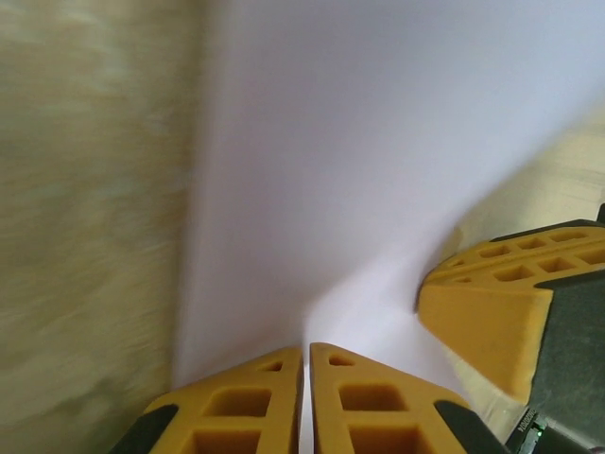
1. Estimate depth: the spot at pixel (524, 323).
99 mm
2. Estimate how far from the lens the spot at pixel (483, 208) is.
146 mm
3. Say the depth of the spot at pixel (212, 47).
55 mm
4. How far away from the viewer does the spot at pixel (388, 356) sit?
129 mm
